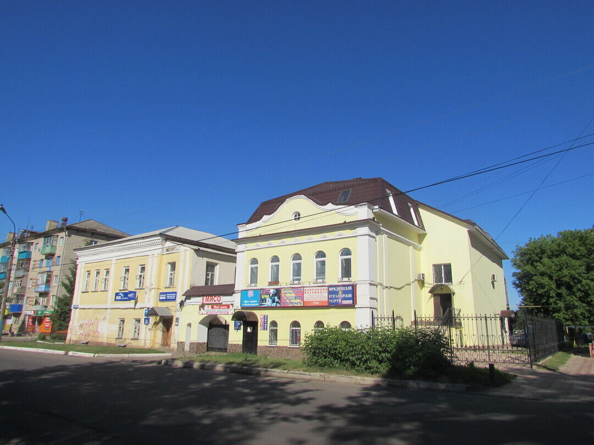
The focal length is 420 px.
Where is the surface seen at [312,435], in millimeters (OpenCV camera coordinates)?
(239, 3369, 6676)

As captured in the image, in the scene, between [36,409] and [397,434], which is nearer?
[397,434]

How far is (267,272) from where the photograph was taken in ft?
77.5

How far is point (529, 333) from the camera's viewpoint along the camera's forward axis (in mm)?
15531

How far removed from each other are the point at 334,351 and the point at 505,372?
5.68m

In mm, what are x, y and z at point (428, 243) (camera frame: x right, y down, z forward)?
(7999, 1291, 25750)

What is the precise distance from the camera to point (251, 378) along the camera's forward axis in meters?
14.6

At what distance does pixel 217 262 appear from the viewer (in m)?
31.0

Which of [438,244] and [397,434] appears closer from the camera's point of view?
[397,434]

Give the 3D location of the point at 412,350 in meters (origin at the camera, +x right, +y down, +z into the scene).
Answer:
(3.69, 4.09, 13.45)

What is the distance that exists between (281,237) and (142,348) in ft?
42.9

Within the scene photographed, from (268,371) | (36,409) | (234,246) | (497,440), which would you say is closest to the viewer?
(497,440)

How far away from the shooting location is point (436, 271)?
25141 mm

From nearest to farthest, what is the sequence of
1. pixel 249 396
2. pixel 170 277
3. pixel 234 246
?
1. pixel 249 396
2. pixel 170 277
3. pixel 234 246

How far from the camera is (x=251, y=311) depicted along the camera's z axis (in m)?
23.4

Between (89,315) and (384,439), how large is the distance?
108 ft

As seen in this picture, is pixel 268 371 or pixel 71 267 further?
pixel 71 267

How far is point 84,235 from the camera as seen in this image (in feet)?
160

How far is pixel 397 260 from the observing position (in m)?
23.0

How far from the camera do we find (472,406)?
9.27 meters

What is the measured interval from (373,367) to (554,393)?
5107mm

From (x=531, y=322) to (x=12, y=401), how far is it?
52.8 ft

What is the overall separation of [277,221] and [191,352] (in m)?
9.96
